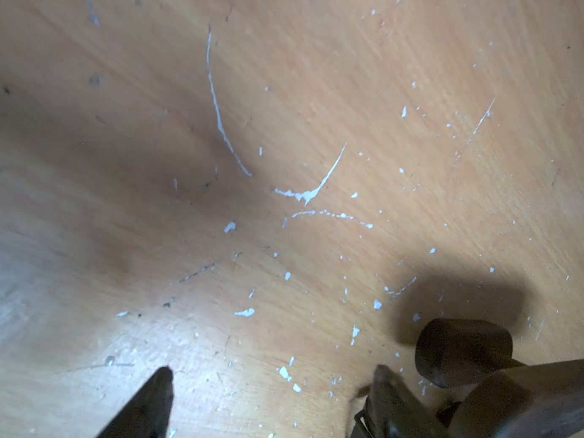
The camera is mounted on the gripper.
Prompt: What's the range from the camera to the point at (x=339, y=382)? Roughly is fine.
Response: Approximately 20 centimeters.

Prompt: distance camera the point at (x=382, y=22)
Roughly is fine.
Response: Approximately 19 centimeters.

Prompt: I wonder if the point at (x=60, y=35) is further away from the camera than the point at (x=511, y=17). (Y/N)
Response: N.

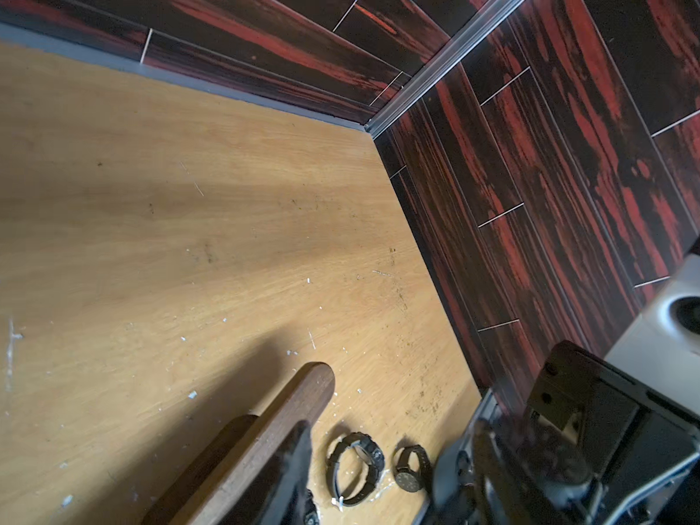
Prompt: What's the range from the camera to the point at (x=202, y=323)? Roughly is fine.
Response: Approximately 37 centimeters.

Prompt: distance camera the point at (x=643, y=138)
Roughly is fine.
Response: Approximately 45 centimeters.

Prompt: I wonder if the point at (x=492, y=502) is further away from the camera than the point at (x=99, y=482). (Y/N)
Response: N.

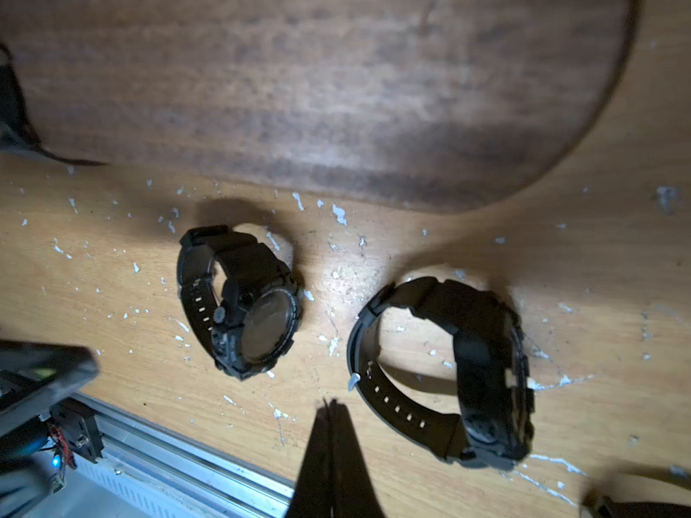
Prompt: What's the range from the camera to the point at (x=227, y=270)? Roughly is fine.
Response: Approximately 13 centimeters.

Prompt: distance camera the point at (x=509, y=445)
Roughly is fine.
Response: Approximately 10 centimeters.

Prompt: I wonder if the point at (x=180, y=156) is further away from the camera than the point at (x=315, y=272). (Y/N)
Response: N.

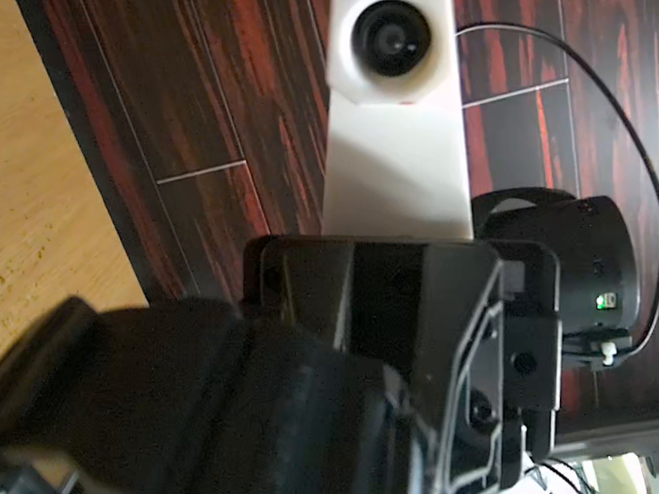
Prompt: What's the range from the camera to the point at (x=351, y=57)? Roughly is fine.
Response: Approximately 14 centimeters.

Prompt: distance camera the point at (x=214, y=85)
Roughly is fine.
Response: Approximately 55 centimeters.

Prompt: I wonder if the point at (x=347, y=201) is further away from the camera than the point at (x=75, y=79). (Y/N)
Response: N.

